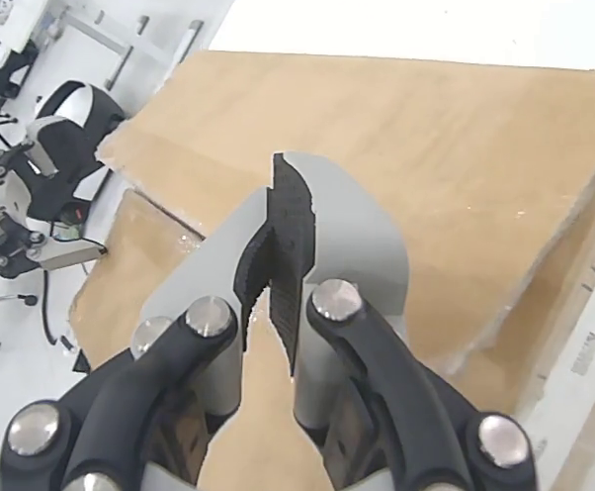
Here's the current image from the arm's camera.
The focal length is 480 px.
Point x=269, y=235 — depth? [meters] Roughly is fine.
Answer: 0.1 metres
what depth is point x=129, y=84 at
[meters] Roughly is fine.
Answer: 2.4 metres
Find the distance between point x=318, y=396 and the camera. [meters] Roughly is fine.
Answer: 0.1 metres
